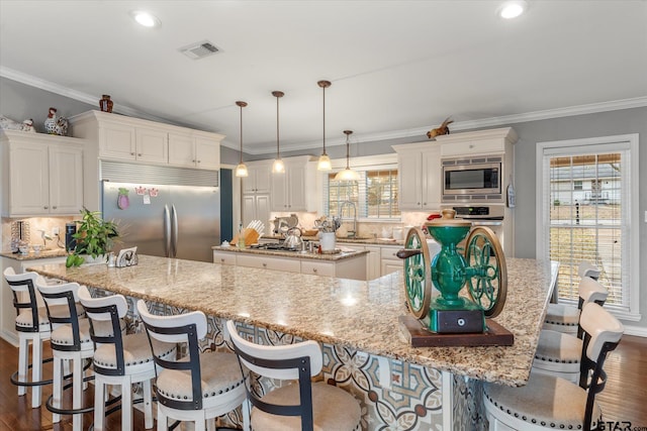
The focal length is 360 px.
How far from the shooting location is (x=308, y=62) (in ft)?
10.8

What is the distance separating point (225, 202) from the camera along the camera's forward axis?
6.80m

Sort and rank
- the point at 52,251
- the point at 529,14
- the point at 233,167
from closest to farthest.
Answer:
the point at 529,14 < the point at 52,251 < the point at 233,167

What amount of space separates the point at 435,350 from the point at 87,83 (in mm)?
4771

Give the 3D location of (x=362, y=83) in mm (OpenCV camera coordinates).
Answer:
(408, -1387, 3740)

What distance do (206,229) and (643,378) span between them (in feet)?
16.8

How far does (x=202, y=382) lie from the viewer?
4.95ft

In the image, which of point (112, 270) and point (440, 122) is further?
point (440, 122)

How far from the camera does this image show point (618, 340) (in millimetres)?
1221

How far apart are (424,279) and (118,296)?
1467mm

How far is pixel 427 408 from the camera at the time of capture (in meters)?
1.31

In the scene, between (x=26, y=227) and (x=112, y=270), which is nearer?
(x=112, y=270)

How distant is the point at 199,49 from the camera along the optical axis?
3.12 m

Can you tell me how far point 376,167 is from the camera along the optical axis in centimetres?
586

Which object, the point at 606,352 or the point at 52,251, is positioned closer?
the point at 606,352

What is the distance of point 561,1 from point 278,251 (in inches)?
126

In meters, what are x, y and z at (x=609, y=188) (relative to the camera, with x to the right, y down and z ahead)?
(3.34, -0.32, 4.18)

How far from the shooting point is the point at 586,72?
3.29m

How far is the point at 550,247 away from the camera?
14.9 ft

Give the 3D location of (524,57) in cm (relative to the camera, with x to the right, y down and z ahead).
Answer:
(170, -134, 303)

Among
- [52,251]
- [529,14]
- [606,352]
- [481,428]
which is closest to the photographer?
[606,352]

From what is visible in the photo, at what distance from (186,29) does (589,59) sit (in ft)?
11.0

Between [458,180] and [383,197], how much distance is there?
150 centimetres
